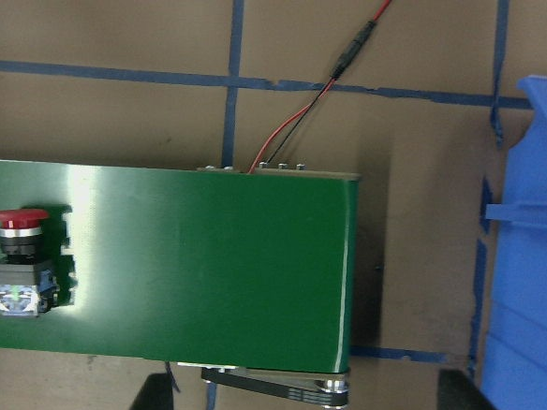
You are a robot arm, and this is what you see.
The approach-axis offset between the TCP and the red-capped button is 17 centimetres.
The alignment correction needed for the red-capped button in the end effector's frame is 20 centimetres left and 4 centimetres up.
